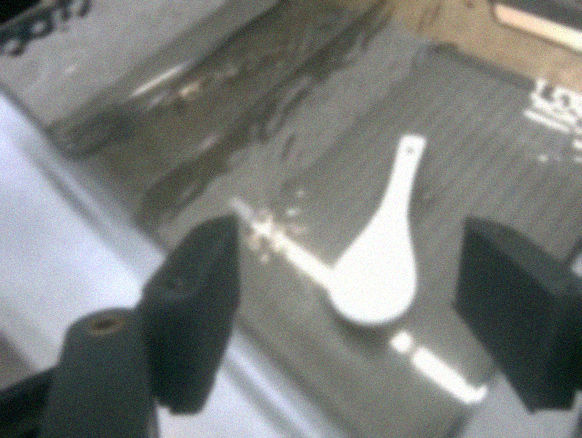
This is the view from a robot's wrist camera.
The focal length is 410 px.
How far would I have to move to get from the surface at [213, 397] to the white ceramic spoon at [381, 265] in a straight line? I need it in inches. 4.3 inches
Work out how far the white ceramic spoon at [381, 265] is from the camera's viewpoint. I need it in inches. 8.3 inches
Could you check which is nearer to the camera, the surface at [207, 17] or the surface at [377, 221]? the surface at [377, 221]
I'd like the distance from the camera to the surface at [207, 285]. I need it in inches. 3.0 inches
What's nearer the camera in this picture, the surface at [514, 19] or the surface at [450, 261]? the surface at [450, 261]
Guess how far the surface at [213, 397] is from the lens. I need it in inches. 8.2 inches
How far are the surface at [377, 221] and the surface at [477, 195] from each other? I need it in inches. 2.7 inches
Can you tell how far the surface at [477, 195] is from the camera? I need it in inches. 9.4 inches
